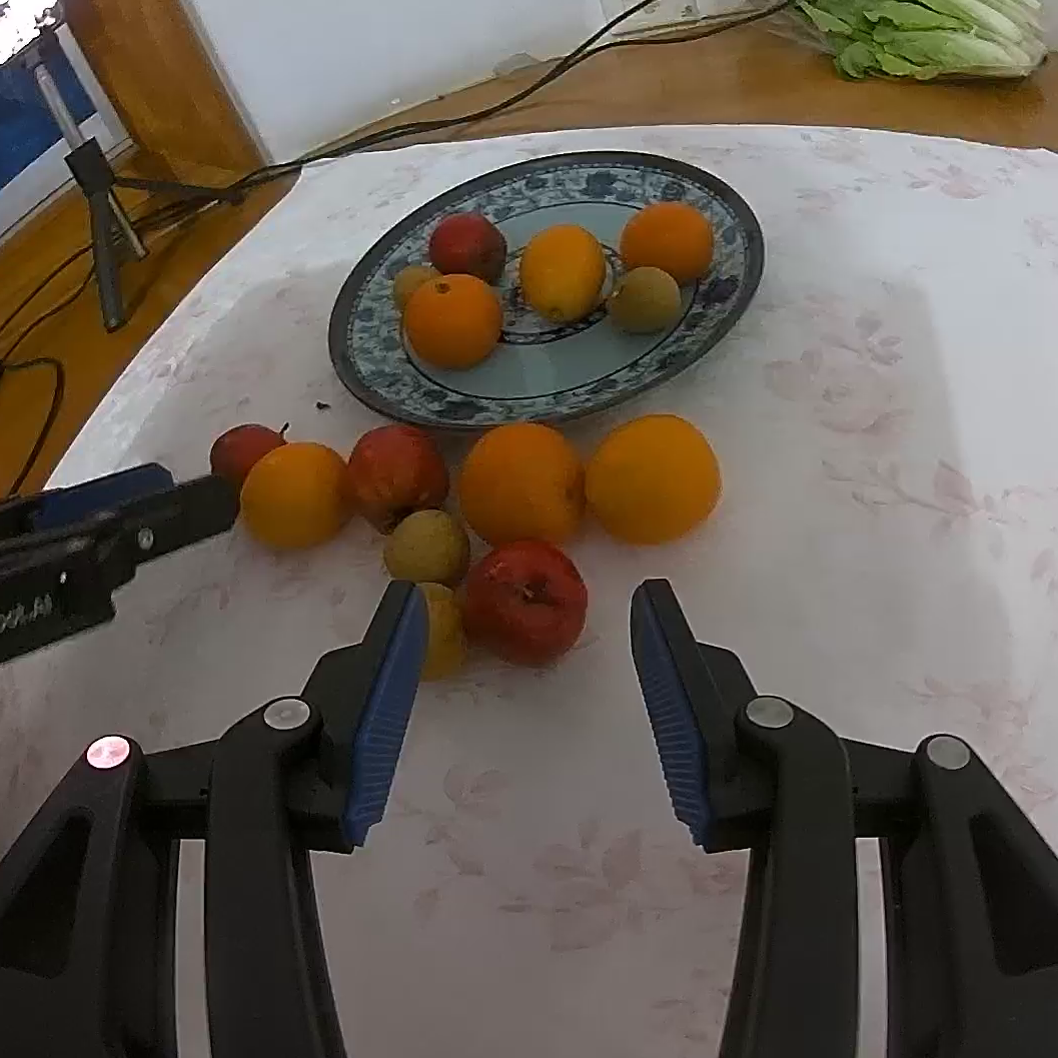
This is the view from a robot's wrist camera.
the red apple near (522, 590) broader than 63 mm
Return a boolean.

false

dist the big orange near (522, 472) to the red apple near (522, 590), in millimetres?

32 mm

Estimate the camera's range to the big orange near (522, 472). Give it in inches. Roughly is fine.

Around 6 in.

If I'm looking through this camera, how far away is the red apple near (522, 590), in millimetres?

Roughly 140 mm.

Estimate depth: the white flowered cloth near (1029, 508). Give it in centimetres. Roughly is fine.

Its depth is about 14 cm.

